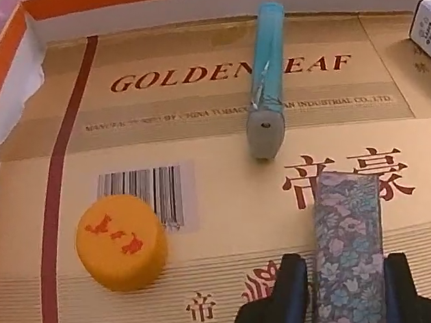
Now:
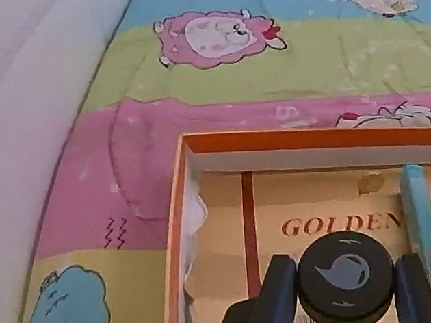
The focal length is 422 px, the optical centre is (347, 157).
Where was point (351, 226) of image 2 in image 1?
[191, 77]
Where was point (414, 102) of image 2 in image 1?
out of view
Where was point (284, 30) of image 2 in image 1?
out of view
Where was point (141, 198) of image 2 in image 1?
out of view
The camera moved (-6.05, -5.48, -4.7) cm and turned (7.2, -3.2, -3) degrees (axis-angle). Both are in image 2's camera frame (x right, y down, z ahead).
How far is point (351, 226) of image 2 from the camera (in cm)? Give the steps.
In image 1: (191, 77)
Lens distortion: too large to triangulate
Estimated depth ≈ 23.2 cm
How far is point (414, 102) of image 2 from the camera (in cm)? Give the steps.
In image 1: out of view, so can't triangulate
Estimated depth ≈ 32.6 cm
